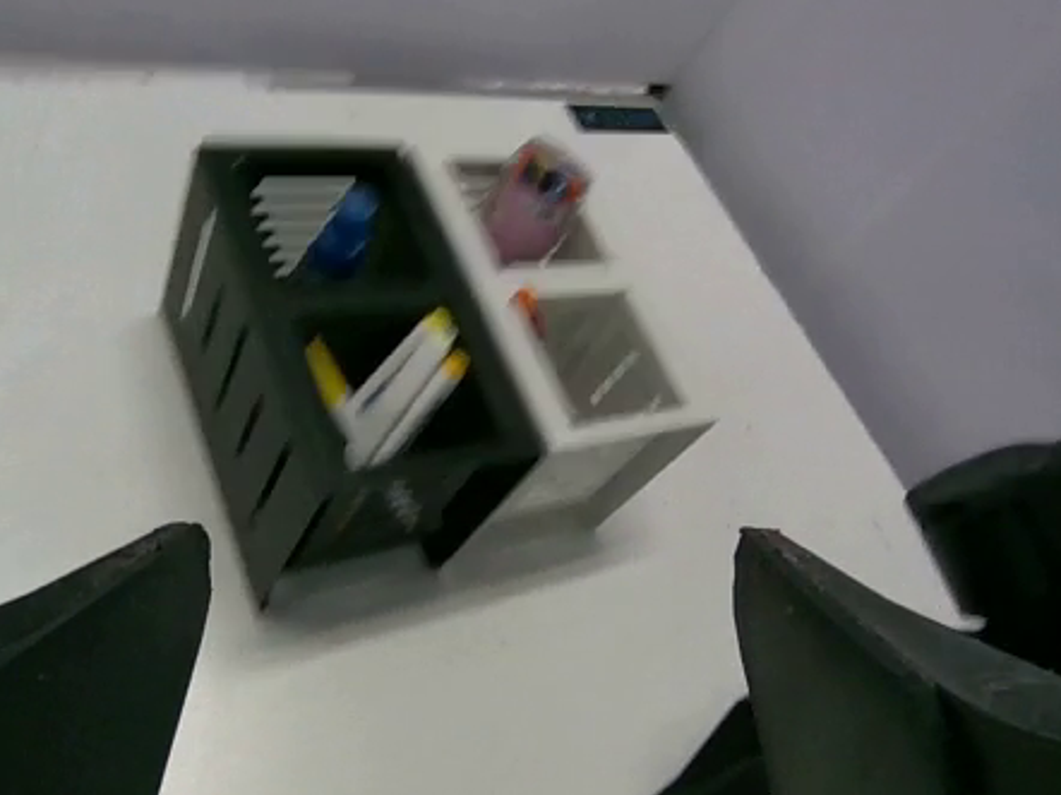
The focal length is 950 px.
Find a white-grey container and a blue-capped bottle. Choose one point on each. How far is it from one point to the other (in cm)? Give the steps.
White-grey container: pixel (579, 349), depth: about 53.3 cm
Blue-capped bottle: pixel (339, 229), depth: about 42.3 cm
Offset across the image: about 12.5 cm
Depth offset = 53.3 - 42.3 = 11.0 cm
Straight-line distance = sqrt(offset across the image^2 + depth offset^2) = sqrt(12.5^2 + 11.0^2) = 16.7 cm
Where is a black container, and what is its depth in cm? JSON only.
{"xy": [315, 373], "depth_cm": 40.4}
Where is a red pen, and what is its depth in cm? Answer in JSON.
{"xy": [524, 303], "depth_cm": 46.1}
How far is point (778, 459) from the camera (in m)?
0.685
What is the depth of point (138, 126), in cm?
59.4
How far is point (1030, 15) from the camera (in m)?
0.643
